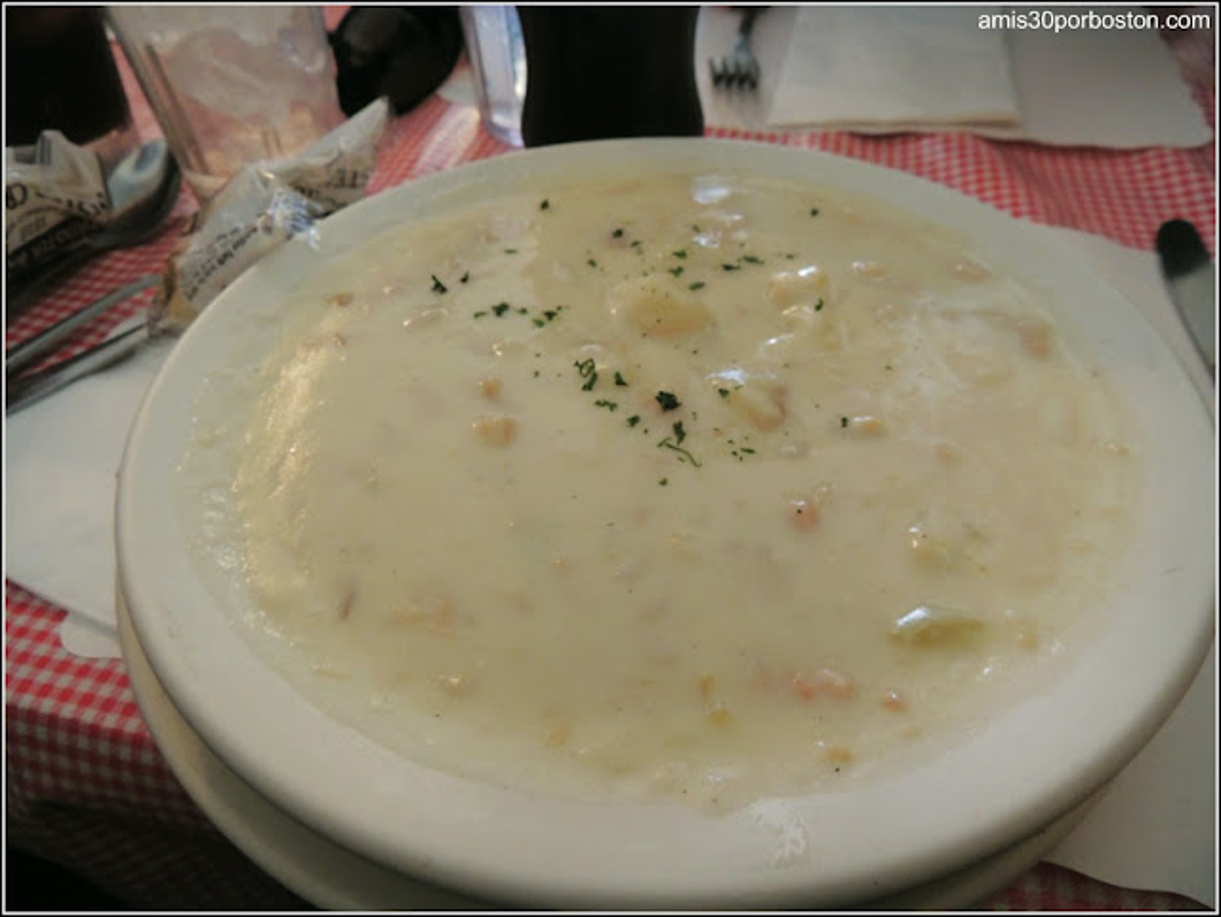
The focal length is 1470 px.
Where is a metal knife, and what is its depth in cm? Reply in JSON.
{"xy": [1191, 285], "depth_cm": 38.0}
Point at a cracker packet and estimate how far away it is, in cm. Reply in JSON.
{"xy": [266, 216], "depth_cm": 34.7}
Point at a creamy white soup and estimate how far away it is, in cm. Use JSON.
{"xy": [672, 489], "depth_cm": 28.6}
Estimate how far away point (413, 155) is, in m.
0.471
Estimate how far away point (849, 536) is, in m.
0.278
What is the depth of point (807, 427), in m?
0.298
